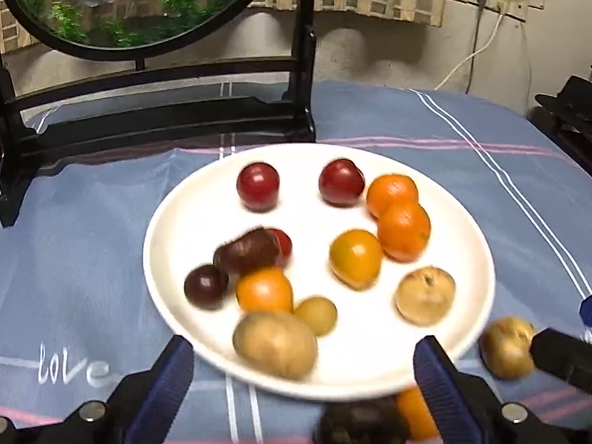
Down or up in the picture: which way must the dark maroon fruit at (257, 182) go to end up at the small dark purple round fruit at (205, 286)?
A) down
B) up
A
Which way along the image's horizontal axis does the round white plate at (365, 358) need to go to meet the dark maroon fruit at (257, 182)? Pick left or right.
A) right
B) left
B
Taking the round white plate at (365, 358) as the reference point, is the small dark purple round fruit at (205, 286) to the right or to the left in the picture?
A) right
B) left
B
